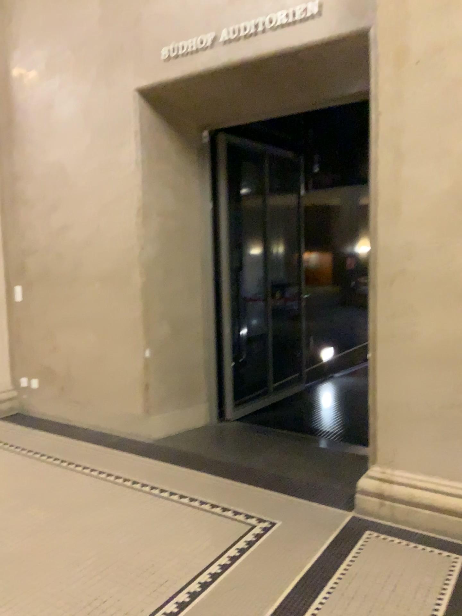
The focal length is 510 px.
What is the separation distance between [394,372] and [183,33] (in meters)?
2.71

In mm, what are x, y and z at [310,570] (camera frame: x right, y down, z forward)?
(369, 1235, 2363)

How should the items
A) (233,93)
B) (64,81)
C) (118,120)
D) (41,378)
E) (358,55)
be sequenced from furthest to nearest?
(41,378) → (64,81) → (118,120) → (233,93) → (358,55)

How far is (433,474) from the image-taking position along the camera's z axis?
9.02ft

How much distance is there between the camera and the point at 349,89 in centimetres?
348

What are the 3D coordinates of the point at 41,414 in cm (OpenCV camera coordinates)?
(-180, 107, 489)

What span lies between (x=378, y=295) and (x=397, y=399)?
58 centimetres

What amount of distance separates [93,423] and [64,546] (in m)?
1.94

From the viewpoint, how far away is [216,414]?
15.1ft

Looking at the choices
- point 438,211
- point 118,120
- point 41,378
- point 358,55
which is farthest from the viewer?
point 41,378

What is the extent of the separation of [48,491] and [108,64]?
10.4 feet

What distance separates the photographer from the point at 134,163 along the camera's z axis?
13.1 feet

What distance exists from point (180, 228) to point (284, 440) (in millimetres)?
1907

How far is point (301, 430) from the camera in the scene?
4324 millimetres

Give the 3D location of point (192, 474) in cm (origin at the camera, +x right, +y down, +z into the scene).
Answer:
(-25, 115, 343)

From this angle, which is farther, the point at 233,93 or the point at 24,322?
the point at 24,322

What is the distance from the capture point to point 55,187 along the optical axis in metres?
4.53

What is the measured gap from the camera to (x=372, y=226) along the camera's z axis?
2.82m

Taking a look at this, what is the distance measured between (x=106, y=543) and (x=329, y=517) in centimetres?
120

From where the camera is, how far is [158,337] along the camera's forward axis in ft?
13.7

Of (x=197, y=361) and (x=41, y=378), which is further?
(x=41, y=378)

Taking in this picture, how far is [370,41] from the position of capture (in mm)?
2828

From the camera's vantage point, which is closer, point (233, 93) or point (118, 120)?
point (233, 93)
